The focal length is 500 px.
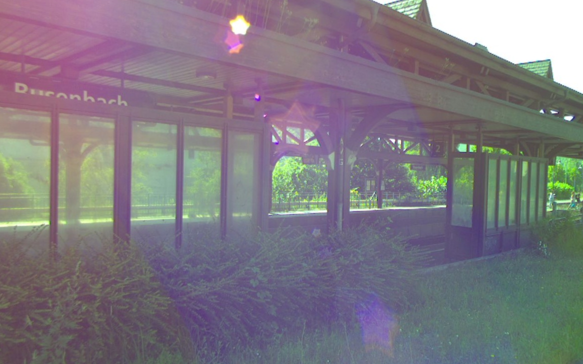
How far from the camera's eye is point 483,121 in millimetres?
10580

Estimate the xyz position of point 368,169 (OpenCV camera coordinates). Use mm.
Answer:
(6541, -1017, 41919)

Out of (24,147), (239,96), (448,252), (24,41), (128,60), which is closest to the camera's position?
(24,147)

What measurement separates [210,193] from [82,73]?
2174 mm

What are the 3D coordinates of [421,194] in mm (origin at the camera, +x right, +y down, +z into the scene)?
(11372, 1025, 43394)

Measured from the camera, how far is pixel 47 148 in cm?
442

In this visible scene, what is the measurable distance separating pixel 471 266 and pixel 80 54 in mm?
7070

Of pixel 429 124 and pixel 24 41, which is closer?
pixel 24 41

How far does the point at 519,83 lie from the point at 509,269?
329 inches

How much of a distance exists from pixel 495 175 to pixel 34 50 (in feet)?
30.1

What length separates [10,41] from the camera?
16.1 feet

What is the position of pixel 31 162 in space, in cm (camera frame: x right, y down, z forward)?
(-227, -16, 436)

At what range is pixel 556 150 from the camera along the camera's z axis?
1590 cm

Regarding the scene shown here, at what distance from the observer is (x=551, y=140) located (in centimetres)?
1580

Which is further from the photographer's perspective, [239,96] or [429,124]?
[429,124]

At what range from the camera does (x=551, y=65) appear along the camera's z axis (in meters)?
20.6

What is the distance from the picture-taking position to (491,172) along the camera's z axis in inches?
423

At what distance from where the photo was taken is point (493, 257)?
9936 millimetres

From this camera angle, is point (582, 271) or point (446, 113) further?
point (446, 113)

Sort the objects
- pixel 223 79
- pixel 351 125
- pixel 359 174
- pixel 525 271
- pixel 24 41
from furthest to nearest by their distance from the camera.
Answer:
pixel 359 174 > pixel 351 125 > pixel 525 271 > pixel 223 79 > pixel 24 41

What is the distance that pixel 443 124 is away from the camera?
37.4 feet

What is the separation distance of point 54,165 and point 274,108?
18.2 feet

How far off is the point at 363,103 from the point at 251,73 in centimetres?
306
